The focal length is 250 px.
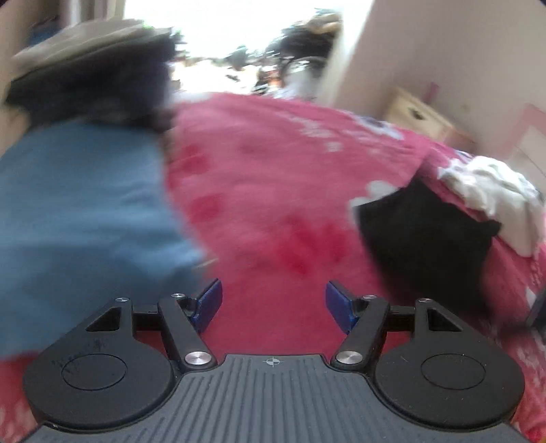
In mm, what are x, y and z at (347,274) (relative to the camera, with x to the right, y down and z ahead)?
(90, 57, 297)

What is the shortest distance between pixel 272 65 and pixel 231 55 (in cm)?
41.1

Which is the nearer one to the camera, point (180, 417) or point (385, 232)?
point (180, 417)

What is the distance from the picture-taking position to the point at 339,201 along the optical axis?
1.296ft

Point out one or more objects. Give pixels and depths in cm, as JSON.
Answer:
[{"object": "folded blue garment", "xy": [85, 211], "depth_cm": 16.9}, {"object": "cream nightstand", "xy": [419, 116], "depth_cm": 129.0}, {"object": "red blanket", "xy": [273, 204], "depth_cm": 35.2}, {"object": "black garment", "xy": [426, 245], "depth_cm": 36.8}]

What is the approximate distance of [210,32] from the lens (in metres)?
1.920

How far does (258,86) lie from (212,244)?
2069 mm

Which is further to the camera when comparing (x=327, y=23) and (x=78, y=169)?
(x=327, y=23)

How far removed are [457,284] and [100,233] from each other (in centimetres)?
46.1

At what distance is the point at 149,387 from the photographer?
0.156 feet

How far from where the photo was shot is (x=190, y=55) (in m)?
2.108

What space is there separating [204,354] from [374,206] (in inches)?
15.65

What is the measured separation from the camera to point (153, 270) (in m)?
0.162

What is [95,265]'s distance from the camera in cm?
14.4

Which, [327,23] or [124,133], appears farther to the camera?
[327,23]

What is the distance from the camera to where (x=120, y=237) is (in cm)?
16.3

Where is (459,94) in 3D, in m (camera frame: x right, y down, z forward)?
(1.319, -0.937, 1.280)

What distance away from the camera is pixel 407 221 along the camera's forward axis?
1.313ft
